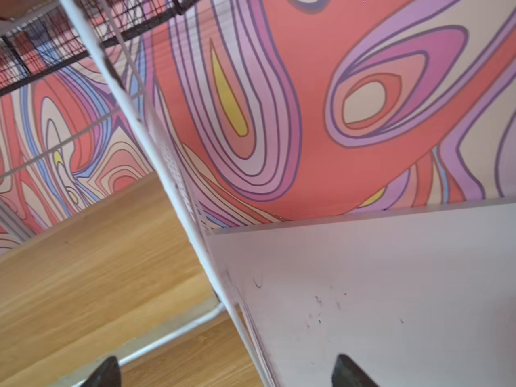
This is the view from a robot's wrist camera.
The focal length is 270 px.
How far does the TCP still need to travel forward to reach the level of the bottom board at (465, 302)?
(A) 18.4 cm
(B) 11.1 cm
(A)
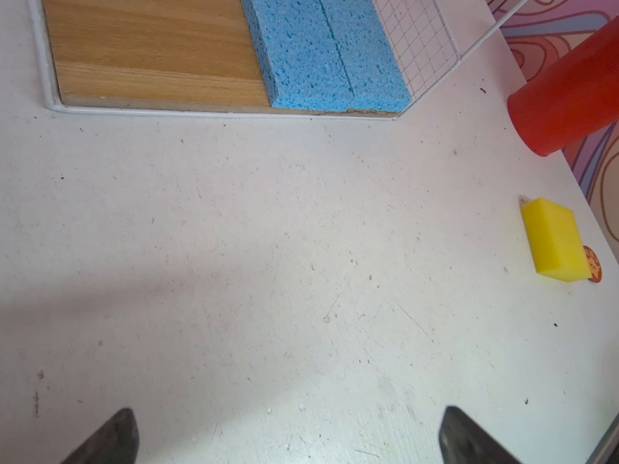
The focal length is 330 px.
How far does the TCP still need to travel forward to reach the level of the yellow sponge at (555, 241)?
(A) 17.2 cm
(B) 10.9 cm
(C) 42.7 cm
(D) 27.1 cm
(D)
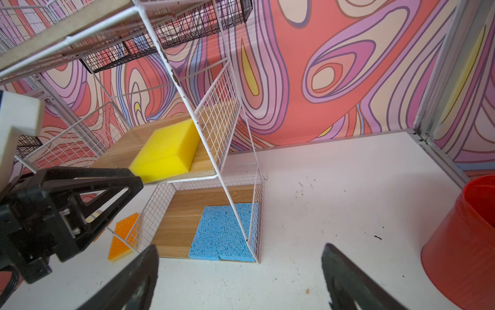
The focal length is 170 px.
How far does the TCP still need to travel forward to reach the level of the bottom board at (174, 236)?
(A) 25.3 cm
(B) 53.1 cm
(A)
